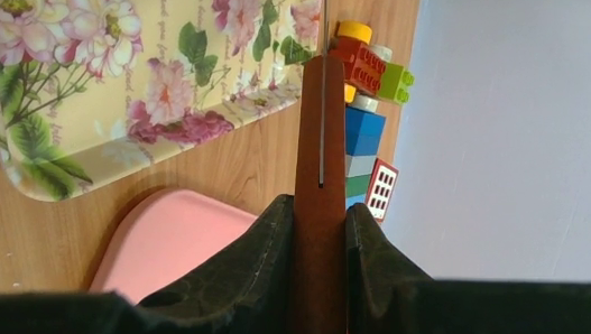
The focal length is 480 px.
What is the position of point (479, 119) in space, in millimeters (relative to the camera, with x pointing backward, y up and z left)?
(-587, 60, -232)

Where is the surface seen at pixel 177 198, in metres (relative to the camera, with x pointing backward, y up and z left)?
(-0.256, -0.016, 0.060)

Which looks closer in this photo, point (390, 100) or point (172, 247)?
point (172, 247)

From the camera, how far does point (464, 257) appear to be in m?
0.66

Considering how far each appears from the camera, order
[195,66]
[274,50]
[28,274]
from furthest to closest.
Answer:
[274,50], [195,66], [28,274]

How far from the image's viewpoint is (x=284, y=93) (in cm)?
31.9

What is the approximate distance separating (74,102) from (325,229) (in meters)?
0.13

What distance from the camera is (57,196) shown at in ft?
0.61

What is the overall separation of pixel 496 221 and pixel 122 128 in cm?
53.6

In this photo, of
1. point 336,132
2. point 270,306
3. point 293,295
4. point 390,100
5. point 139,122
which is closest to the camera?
point 270,306

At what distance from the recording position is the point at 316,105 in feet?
0.49

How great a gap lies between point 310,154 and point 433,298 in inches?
4.16

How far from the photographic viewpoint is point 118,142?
0.717 ft

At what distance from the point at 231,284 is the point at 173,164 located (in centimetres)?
18.6

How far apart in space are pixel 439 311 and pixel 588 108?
1.946 ft

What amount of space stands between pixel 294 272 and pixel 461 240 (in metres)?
0.59

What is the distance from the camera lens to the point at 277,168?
365 mm

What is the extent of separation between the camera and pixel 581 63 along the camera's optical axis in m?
0.51

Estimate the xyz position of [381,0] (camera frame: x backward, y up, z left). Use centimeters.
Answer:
(-45.0, 16.0, -8.3)

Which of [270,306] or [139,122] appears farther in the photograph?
[139,122]

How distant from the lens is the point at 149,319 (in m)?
0.04

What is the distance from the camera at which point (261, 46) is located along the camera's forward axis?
0.968 ft

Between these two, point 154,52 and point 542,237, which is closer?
point 154,52
